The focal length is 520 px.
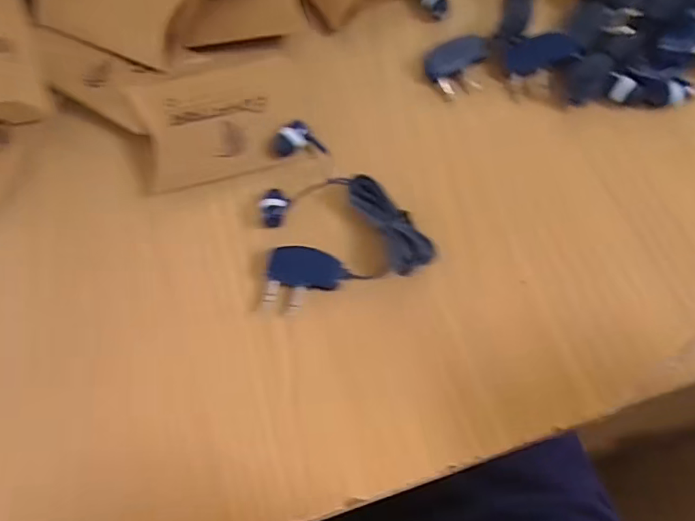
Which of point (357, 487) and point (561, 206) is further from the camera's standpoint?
point (561, 206)

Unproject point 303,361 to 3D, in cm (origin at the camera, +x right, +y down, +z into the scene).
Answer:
(-2.0, 4.5, 22.9)

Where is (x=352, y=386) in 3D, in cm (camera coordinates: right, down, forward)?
(0.2, 5.5, 22.3)

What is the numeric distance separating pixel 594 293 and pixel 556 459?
0.606 ft

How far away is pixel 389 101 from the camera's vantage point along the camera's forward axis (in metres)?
0.273

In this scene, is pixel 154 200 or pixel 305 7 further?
pixel 305 7

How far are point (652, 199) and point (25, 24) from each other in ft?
1.093

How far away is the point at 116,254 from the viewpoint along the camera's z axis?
25.1 centimetres

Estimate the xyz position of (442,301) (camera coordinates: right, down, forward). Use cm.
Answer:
(4.3, 1.8, 23.4)

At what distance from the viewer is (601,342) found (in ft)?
0.742

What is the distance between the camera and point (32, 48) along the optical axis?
0.268 meters

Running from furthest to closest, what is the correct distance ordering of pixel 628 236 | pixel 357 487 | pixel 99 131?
pixel 99 131 → pixel 628 236 → pixel 357 487

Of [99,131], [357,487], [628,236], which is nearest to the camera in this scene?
[357,487]

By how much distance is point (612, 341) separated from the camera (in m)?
0.226

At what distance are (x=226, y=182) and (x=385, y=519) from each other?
30.3 centimetres

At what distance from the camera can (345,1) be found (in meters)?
0.288

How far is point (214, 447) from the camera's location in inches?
8.51

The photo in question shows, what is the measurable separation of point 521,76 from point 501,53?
17 millimetres

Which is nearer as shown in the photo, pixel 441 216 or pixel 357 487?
pixel 357 487

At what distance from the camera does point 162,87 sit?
0.258 meters

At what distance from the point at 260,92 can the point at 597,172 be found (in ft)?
0.568

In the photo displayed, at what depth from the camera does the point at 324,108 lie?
0.268 metres

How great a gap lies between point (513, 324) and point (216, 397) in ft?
0.444
